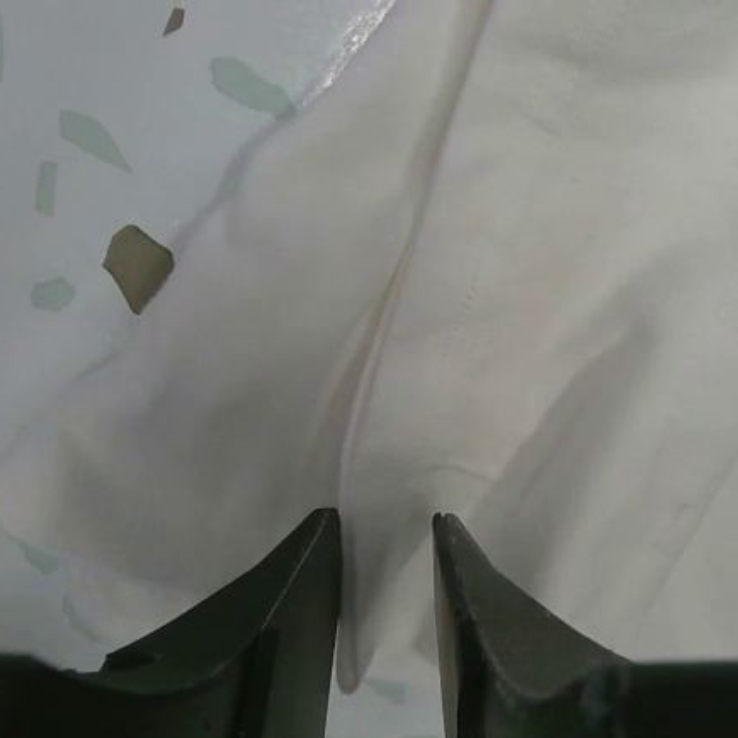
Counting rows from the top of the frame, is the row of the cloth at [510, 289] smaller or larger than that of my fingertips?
smaller
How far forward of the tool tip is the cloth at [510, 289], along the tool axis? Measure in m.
about 0.037 meters
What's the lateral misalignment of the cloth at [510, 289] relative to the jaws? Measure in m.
0.028 meters right
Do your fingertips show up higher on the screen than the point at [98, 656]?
yes
